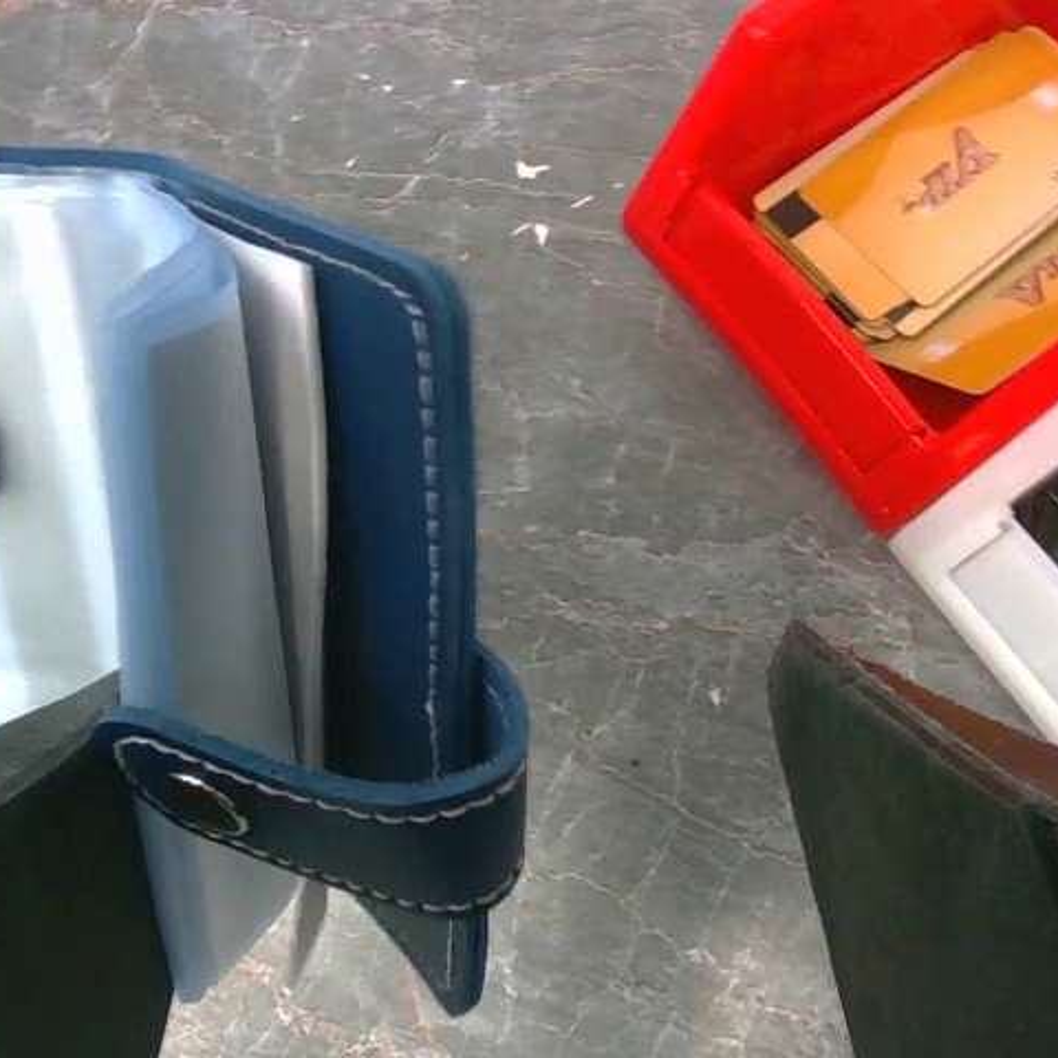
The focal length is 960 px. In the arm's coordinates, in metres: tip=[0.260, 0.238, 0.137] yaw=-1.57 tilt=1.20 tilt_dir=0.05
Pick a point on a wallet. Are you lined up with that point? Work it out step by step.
Wallet: at (384, 832)
Going straight down, the gripper lands at: (503, 639)
Offset right in the image ≈ -0.004 m
Offset up in the image ≈ -0.029 m
Image right, in the arm's axes = (cos(yaw), sin(yaw)) = (cos(-1.57), sin(-1.57)) = (0.001, -1.000)
Image up, in the arm's axes = (-sin(yaw), cos(yaw)) = (1.000, 0.001)
Move = offset right × image right + offset up × image up = -0.004 × (0.001, -1.000) + (-0.029) × (1.000, 0.001) = (-0.029, 0.004) m
Target = tip + move = (0.260, 0.238) + (-0.029, 0.004) = (0.231, 0.242) m
Length of the move = √((-0.029)² + 0.004²) = 0.029 m
Lined up (within 0.02 m)? 0.029 ≥ 0.02, so no
